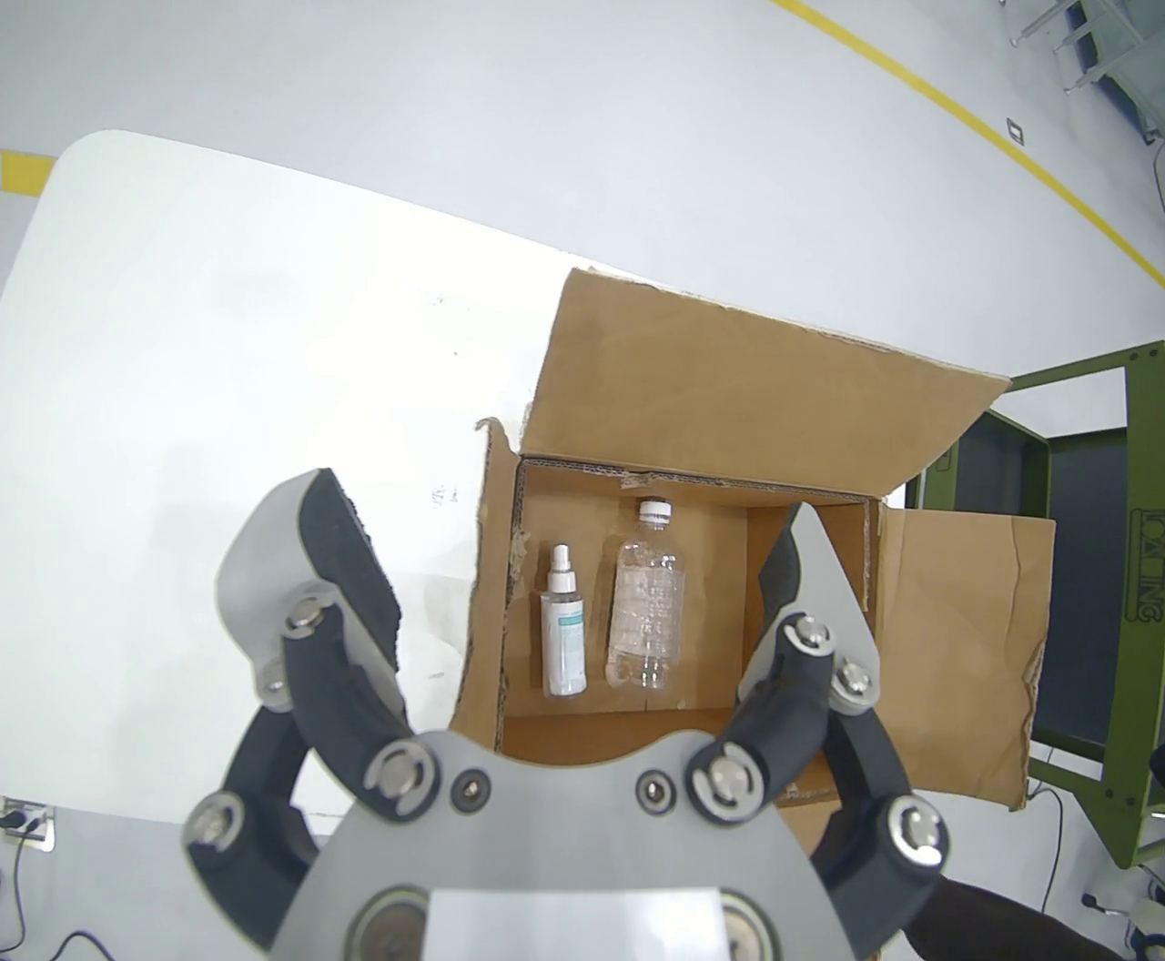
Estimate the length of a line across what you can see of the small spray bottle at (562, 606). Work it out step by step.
True span ≈ 13.6 cm
Edges: (560, 544), (565, 696)
Apparent span = sqrt((565 - 560)^2 + (696 - 544)^2) = 152 px
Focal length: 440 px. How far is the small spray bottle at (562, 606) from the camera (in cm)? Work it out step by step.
Depth = focal length * true span / apparent span = 440 * 13.6 / 152 = 39.4 cm
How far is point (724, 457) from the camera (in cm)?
29.1
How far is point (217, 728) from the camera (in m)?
0.348
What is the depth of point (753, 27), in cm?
137.3
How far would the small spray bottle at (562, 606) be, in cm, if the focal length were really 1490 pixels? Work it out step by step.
Depth = focal length * true span / apparent span = 1490 * 13.6 / 152 = 133.3 cm
